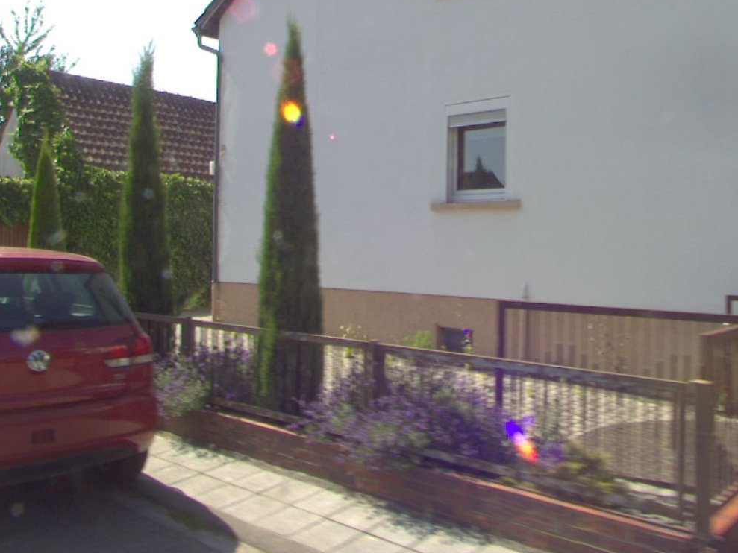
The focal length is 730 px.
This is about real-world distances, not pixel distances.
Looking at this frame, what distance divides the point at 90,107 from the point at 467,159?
11934 mm

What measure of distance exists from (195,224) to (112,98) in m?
4.08

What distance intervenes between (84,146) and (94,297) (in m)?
13.0

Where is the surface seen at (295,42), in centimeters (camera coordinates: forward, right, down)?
(533, -54, -166)

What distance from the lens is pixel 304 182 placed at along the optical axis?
532 centimetres

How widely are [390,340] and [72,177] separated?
9.04 metres

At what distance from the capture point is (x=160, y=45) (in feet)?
21.5

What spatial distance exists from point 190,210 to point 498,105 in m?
10.5

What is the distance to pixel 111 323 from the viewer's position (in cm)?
432

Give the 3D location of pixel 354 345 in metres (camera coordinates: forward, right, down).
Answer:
(9.95, -0.19, 0.89)

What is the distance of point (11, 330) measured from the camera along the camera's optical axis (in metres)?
3.94

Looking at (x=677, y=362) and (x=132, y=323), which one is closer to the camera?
(x=132, y=323)

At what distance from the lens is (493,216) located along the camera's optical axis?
881 centimetres

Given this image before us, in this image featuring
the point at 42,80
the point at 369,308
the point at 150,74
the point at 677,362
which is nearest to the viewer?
the point at 150,74

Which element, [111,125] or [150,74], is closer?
[150,74]

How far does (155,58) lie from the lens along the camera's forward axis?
6.60 m

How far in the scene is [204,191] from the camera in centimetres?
1783

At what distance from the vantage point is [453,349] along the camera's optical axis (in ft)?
30.9

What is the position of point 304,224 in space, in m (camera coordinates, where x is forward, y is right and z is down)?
(5.31, -0.47, -0.37)

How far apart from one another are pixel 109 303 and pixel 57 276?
1.13 metres

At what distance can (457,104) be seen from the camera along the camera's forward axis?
9121 mm

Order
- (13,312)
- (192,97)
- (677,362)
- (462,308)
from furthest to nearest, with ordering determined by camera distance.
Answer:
(192,97), (462,308), (677,362), (13,312)
